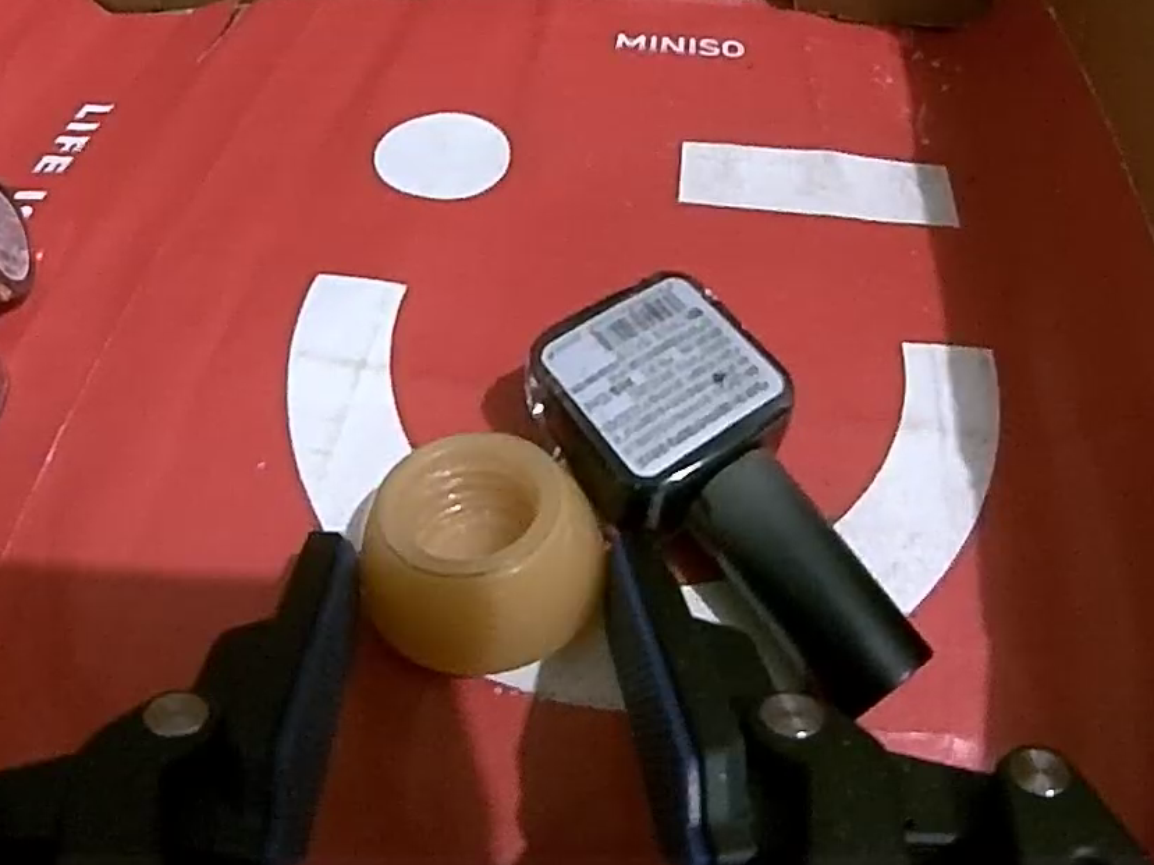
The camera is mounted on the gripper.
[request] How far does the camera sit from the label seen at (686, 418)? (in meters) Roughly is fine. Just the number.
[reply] 0.12
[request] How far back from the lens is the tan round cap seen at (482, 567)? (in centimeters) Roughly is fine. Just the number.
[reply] 11
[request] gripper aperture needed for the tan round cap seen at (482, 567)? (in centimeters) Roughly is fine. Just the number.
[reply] 3
